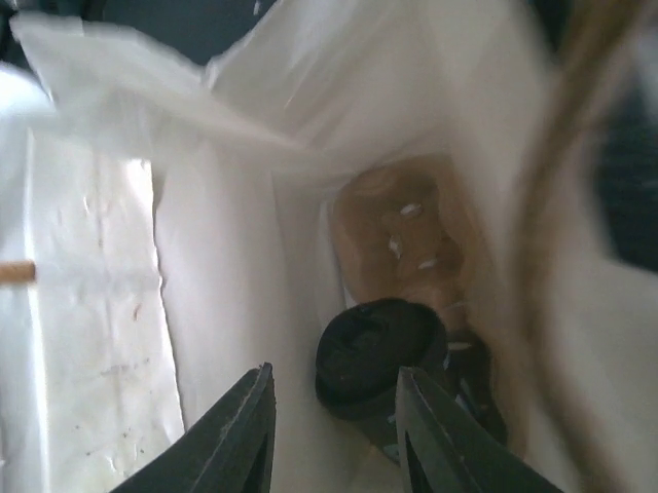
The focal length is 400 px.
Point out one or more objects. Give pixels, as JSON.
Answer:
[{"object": "black lid", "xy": [378, 354]}]

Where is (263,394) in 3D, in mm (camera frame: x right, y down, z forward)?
(-13, 32, 87)

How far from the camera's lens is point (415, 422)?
0.268 feet

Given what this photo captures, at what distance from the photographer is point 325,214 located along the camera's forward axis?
0.328 metres

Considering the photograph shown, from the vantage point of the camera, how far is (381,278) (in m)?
0.310

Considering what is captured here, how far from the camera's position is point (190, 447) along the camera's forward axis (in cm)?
6.1

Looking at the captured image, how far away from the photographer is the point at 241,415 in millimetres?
73

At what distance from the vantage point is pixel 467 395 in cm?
24.7

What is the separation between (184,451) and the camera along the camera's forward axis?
6.0cm

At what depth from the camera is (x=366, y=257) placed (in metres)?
0.310

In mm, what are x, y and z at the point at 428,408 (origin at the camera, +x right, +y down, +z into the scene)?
(19, 30, 74)
